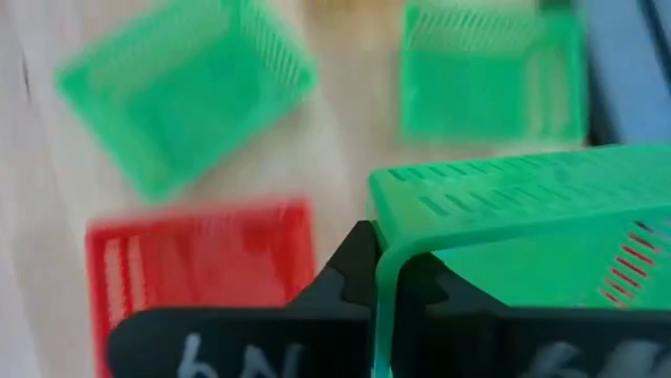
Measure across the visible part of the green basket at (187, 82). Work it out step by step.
Physical size ~ 15.8 cm
Edge pixels: (102, 141), (277, 19)
Size in pixels = sqrt((277 - 102)**2 + (141 - 19)**2) = 213 px
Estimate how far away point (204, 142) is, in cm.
29.2
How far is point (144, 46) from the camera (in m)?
0.262
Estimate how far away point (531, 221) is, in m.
0.076
